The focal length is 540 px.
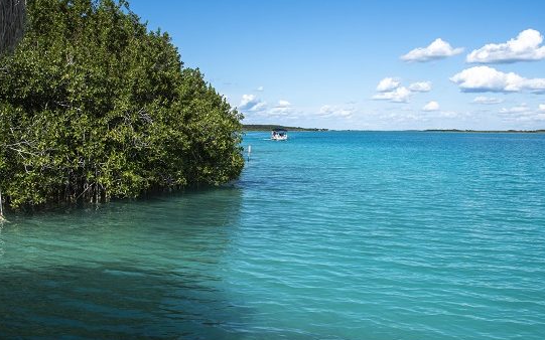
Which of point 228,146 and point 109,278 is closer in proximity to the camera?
point 109,278

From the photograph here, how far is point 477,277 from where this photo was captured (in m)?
12.7

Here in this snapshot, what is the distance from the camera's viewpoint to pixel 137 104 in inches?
909

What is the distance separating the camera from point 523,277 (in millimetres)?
12842

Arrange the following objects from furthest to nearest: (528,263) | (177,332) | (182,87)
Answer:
(182,87) → (528,263) → (177,332)

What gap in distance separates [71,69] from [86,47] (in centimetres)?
468

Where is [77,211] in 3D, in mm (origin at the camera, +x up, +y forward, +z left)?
(-1538, 19797, 7206)

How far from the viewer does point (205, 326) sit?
8.98 m

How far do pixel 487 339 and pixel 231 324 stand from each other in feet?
13.8

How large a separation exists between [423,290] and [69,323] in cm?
706

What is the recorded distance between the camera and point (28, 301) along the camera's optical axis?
9.74m

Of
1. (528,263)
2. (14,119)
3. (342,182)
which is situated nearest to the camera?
(528,263)

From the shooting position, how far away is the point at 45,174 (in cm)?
1759

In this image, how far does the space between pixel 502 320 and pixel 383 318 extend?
2179 millimetres

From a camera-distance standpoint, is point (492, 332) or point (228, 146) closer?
point (492, 332)

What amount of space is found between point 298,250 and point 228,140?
14.0 metres

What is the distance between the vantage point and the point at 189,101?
26.2m

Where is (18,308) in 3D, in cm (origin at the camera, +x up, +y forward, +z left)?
(-240, 934, 441)

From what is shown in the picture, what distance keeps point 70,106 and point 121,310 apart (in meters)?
11.5

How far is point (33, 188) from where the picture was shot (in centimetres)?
1725

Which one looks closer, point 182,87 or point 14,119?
point 14,119

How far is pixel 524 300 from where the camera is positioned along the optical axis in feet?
36.2

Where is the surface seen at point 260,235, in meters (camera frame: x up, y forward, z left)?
(-2.09, 17.13, 0.39)
